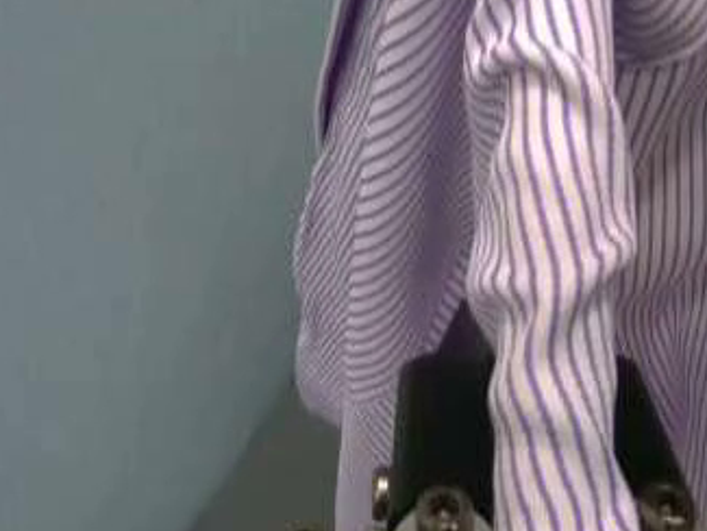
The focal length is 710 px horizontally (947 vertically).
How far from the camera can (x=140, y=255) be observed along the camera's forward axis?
0.552 metres

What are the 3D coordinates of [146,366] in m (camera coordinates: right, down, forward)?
(-0.158, 0.060, 0.564)

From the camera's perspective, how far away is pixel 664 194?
144 mm

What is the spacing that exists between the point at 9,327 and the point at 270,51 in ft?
0.941

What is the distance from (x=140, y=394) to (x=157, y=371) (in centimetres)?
2.0

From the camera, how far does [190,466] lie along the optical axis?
613mm

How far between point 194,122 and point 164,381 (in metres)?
0.156

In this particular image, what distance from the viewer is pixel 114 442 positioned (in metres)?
0.547

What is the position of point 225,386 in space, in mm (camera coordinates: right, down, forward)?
(-112, 81, 635)

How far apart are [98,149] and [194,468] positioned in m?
0.218

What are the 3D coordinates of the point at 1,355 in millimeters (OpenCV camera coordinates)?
(-221, 44, 470)

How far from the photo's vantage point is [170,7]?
560 millimetres

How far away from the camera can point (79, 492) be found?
52.6 centimetres

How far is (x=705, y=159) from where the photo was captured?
0.142 meters

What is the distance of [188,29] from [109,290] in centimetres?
16.3

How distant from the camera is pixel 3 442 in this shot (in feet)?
1.556

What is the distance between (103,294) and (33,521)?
12.5cm

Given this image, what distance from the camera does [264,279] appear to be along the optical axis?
66.1 cm
